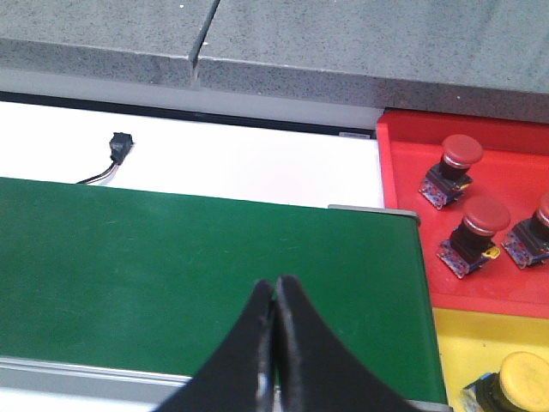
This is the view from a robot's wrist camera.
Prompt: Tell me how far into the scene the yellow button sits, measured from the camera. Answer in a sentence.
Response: I'd estimate 0.271 m.

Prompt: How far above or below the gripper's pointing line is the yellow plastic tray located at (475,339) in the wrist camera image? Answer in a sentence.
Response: You need 0.170 m down.

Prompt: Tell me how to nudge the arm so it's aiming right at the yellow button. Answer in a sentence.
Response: The offset is 0.158 m to the right and 0.130 m down.

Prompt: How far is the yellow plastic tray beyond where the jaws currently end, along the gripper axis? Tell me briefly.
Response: 0.200 m from the fingertips.

